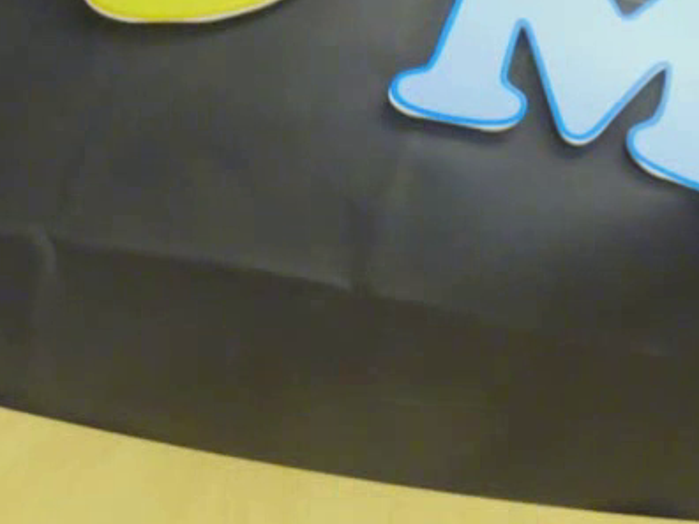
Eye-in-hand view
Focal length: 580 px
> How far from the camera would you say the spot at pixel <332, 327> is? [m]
0.46 m.
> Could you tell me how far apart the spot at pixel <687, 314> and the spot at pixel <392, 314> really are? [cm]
27 cm.
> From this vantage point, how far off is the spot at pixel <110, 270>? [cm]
46 cm.
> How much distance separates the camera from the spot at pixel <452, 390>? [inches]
18 in.
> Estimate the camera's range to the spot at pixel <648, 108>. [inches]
17 in.
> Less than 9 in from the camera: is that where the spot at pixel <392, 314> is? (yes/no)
No.
